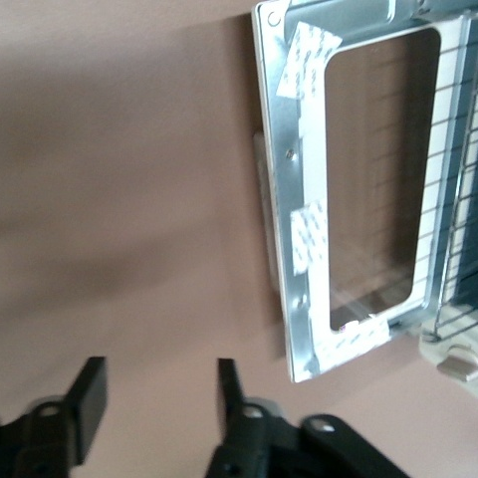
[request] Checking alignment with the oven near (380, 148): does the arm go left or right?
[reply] right
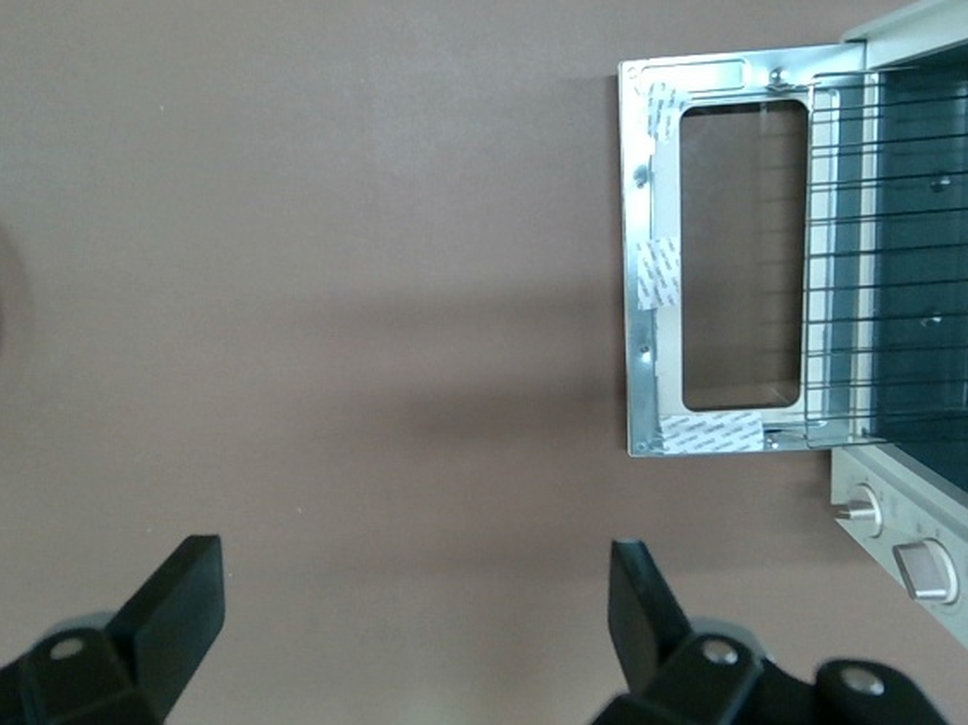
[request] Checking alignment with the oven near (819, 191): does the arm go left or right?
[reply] right
